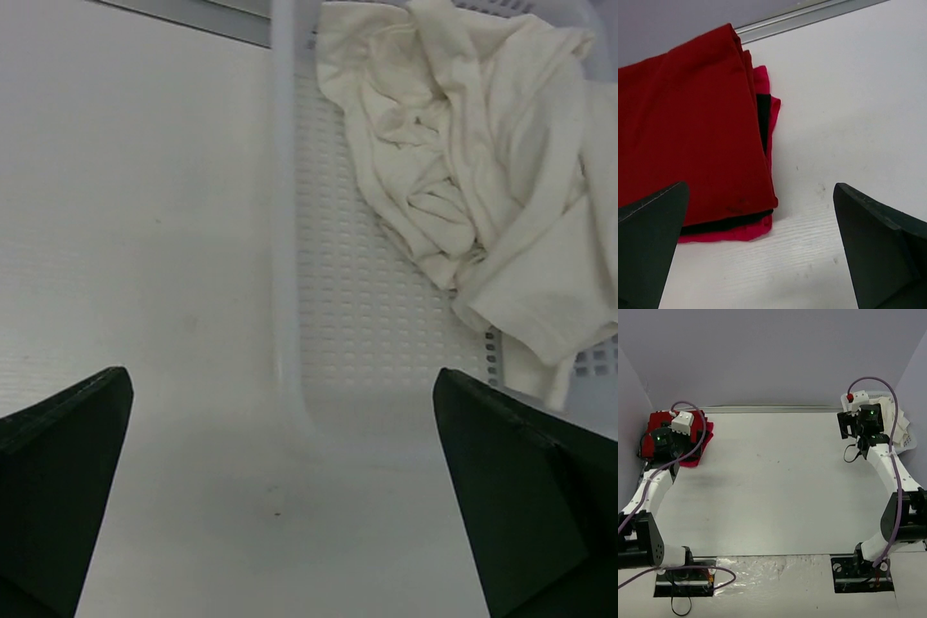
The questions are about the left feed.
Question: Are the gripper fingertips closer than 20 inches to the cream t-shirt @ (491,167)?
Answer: yes

